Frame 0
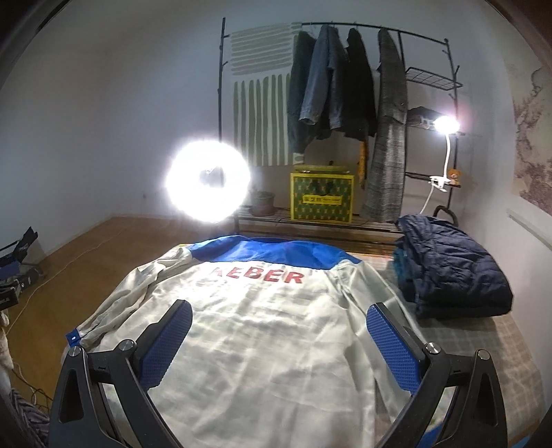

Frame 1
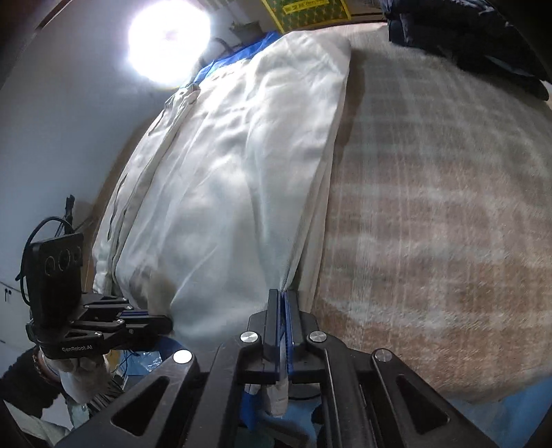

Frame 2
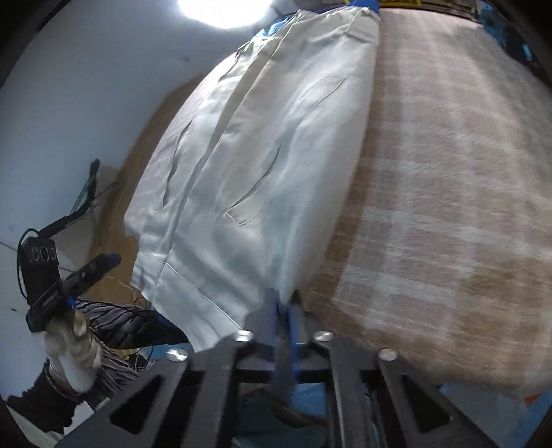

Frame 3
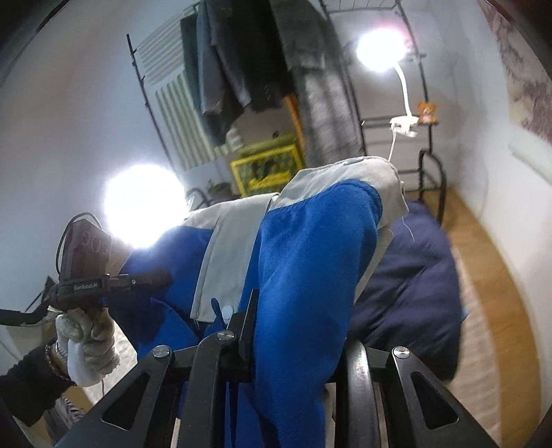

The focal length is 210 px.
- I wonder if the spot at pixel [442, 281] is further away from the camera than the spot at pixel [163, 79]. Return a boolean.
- False
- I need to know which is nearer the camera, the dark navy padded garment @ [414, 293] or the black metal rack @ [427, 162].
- The dark navy padded garment
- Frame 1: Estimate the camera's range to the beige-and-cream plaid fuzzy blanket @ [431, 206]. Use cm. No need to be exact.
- 10 centimeters
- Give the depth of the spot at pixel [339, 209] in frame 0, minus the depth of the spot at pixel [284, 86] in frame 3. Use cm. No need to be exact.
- 50 centimeters
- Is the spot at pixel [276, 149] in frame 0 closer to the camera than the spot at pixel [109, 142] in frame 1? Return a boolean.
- True
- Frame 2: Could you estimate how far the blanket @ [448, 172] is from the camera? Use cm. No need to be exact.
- 9 centimeters
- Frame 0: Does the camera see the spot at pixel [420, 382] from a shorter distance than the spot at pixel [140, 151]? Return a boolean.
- True
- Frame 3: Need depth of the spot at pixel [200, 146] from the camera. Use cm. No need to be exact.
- 103 centimeters
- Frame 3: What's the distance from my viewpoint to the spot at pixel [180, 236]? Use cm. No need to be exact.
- 18 centimeters
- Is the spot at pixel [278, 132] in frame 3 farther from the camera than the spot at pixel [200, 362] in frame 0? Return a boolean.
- True
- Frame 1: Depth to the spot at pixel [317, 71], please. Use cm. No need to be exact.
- 18 centimeters
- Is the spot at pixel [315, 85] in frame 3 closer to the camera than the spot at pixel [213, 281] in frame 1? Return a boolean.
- False
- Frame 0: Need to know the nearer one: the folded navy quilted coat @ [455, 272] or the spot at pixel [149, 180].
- The folded navy quilted coat @ [455, 272]
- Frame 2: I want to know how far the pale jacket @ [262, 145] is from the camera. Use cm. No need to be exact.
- 18 centimeters
